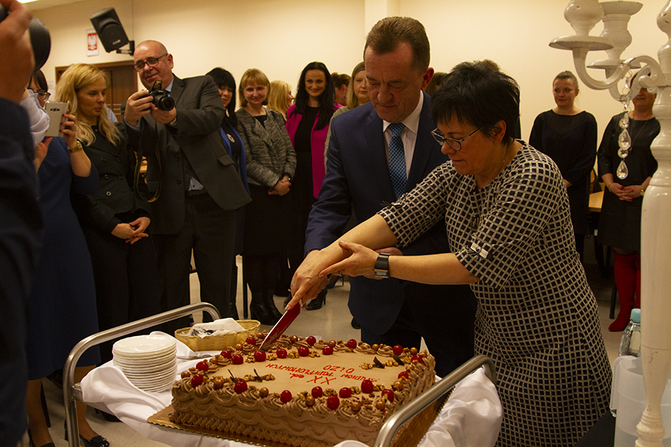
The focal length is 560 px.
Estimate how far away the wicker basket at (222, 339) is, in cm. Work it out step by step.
Opposite edges: (174, 337), (260, 324)
Real size ≈ 27.3 cm
Size in the image = √((260 - 174)² + (337 - 324)²) = 87 px
Distance from the camera = focal length × real size / size in the image = 560 × 27.3 / 87 = 175.7 cm
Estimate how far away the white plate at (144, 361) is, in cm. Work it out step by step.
Opposite edges: (113, 362), (176, 360)
Real size ≈ 16.4 cm
Size in the image = √((176 - 113)² + (362 - 360)²) = 63 px
Distance from the camera = focal length × real size / size in the image = 560 × 16.4 / 63 = 145.8 cm
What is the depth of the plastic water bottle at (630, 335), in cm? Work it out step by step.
Opposite edges: (633, 308), (631, 355)
Real size ≈ 11.4 cm
Size in the image = √((633 - 631)² + (355 - 308)²) = 47 px
Distance from the camera = focal length × real size / size in the image = 560 × 11.4 / 47 = 135.8 cm
